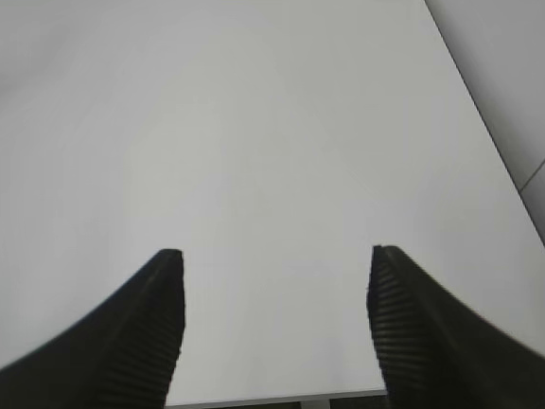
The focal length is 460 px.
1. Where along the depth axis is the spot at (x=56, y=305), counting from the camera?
14.1 inches.
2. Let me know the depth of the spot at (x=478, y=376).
2.6 inches.
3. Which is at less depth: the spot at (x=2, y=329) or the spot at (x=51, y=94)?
The spot at (x=2, y=329).
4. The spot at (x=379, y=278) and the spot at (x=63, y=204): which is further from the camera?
The spot at (x=63, y=204).
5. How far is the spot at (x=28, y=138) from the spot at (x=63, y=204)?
3.5 inches.
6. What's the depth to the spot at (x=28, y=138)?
17.6 inches.
